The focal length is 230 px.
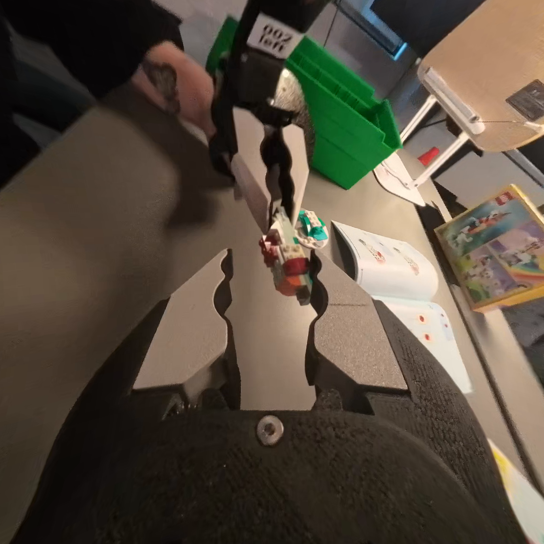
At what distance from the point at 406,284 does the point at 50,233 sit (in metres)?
0.390

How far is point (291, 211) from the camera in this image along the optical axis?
183 mm

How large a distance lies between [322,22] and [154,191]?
2837mm

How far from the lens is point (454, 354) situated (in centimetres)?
32.0

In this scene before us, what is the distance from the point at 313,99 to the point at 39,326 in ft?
1.224

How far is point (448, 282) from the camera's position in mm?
430

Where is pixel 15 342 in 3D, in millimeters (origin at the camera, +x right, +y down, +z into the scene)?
(-148, 40, 131)

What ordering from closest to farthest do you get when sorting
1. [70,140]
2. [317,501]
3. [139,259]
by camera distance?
[317,501]
[139,259]
[70,140]

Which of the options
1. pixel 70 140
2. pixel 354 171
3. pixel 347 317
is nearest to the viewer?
pixel 347 317

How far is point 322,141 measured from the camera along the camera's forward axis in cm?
35.4

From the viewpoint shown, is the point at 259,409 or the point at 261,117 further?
the point at 261,117

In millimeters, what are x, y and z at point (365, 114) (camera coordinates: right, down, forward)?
(196, -331, 480)

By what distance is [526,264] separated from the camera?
36.8 cm

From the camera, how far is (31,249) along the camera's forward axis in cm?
15.6

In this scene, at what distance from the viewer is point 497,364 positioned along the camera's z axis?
1.218ft

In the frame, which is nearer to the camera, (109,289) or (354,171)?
(109,289)

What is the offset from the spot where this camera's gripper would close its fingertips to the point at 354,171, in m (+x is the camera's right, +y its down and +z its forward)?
(0.138, -0.154, 0.229)

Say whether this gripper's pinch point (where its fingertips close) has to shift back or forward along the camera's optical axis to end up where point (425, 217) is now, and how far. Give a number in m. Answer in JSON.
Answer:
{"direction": "forward", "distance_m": 0.382}

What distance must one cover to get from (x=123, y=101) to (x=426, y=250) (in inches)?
21.25

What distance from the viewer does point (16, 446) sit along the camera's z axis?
114mm

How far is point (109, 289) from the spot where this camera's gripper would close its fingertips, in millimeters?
122

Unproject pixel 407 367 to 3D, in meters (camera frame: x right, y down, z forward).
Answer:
(0.040, 0.028, 0.067)

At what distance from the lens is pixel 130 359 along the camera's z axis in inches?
2.75

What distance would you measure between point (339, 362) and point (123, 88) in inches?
14.57

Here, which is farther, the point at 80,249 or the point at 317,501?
the point at 80,249

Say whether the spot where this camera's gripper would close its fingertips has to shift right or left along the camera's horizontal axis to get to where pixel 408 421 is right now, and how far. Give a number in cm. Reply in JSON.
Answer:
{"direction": "right", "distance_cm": 3.3}

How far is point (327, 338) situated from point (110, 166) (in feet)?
0.825
